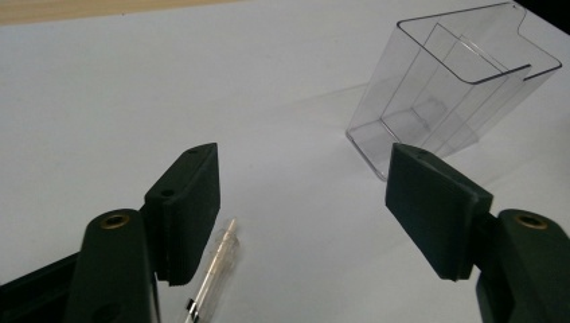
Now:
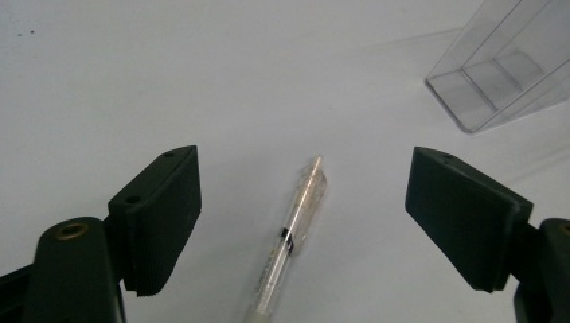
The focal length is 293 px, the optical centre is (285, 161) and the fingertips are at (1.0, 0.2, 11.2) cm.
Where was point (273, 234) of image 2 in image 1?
[183, 304]
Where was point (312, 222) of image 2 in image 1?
[225, 288]
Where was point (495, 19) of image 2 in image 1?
[400, 71]
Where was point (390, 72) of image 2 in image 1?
[312, 126]
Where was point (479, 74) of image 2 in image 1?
[397, 123]
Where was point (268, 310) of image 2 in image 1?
out of view
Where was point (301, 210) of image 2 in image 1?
[210, 278]
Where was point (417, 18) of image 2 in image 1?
[342, 71]
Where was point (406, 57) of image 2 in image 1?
[329, 110]
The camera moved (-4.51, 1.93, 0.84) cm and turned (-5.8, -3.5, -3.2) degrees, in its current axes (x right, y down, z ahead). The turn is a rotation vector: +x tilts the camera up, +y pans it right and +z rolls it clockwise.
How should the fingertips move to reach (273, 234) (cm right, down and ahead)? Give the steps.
Match in image 1: (183, 304)
Lens distortion: small
Without the rotation = (183, 304) rotated by (5.8, 3.5, 3.2) degrees = (200, 262)
Shift in x = 200 - 273 = -73 px
Pixels from centre = 200 - 285 = -85 px
Depth = (focal length × move right - pixels from centre × move ahead) / shift = (293 × (-4.51) - (-85) × 0.84) / (-73) = (-1321.43 - (-71.4)) / (-73) = -1250.03 / (-73) = 17.1 cm
Right of the camera = (x - centre x) × depth / focal length = (273 - 285) × 17.1 / 293 = -0.7 cm
Down from the camera = (y - centre y) × depth / focal length = (234 - 161) × 17.1 / 293 = 4.3 cm
From the fingertips = (right, down, depth) - fingertips = (-0.7, 4.3, 17.1) - (1.0, 0.2, 11.2) = (-1.7, 4.1, 5.9) cm
Would closing now pinch that exact spot? no
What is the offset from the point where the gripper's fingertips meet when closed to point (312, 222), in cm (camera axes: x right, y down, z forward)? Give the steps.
Match in image 1: (225, 288)
Lens distortion: small
Without the rotation = (225, 288) rotated by (5.8, 3.5, 3.2) degrees = (239, 250)
Shift in x = 239 - 312 = -73 px
Pixels from centre = 239 - 285 = -46 px
Depth = (focal length × move right - pixels from centre × move ahead) / shift = (293 × (-4.51) - (-46) × 0.84) / (-73) = (-1321.43 - (-38.64)) / (-73) = -1282.79 / (-73) = 17.6 cm
Right of the camera = (x - centre x) × depth / focal length = (312 - 285) × 17.6 / 293 = 1.6 cm
Down from the camera = (y - centre y) × depth / focal length = (222 - 161) × 17.6 / 293 = 3.7 cm
From the fingertips = (right, down, depth) - fingertips = (1.6, 3.7, 17.6) - (1.0, 0.2, 11.2) = (0.6, 3.5, 6.4) cm
Would closing now pinch that exact spot? no
